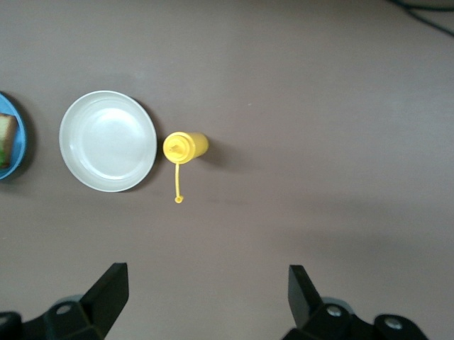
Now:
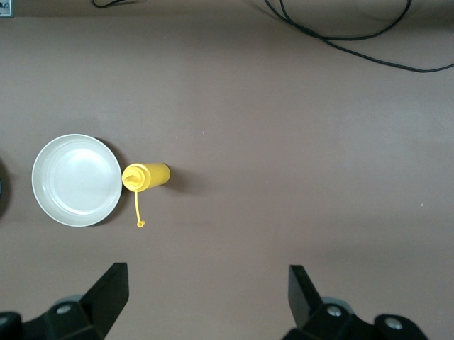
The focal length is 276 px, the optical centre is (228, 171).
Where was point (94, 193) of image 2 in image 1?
[124, 158]
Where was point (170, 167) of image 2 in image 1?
[209, 138]
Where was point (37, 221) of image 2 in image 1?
[63, 180]
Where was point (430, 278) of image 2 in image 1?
out of view
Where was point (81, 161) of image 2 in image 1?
[112, 121]
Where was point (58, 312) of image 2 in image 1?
on the gripper
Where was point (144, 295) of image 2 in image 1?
[167, 268]
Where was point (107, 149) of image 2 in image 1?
[142, 111]
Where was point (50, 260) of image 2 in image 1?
[73, 222]
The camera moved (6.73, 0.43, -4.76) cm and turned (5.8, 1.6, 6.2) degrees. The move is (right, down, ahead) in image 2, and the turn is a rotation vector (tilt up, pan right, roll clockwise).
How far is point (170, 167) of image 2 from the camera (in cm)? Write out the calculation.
Match in image 1: (209, 138)
Lens distortion: small
Corrected for the turn = (209, 138) rotated by (-5.8, -1.6, -6.2) degrees = (199, 169)
Parallax in x = 199 - 170 = 29 px
Pixels from centre = 199 - 228 = -29 px
Depth = (focal length * move right - pixels from centre * move ahead) / parallax = (276 * 6.73 - (-29) * (-4.76)) / 29 = (1857.48 - 138.04) / 29 = 1719.44 / 29 = 59.3 cm
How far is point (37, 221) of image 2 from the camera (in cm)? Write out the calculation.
Match in image 1: (63, 180)
Lens distortion: small
Corrected for the turn = (63, 180) rotated by (-5.8, -1.6, -6.2) degrees = (54, 227)
Parallax in x = 54 - 37 = 17 px
Pixels from centre = 54 - 228 = -174 px
Depth = (focal length * move right - pixels from centre * move ahead) / parallax = (276 * 6.73 - (-174) * (-4.76)) / 17 = (1857.48 - 828.24) / 17 = 1029.24 / 17 = 60.5 cm
